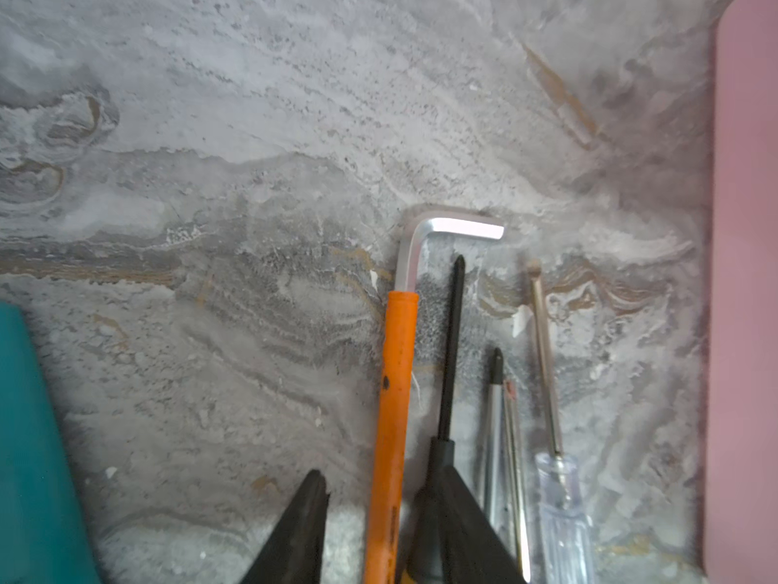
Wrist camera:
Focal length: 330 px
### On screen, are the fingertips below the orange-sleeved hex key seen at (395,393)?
Yes.

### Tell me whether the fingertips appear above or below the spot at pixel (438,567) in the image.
Above.

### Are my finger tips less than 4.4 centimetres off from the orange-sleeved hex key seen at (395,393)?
Yes.

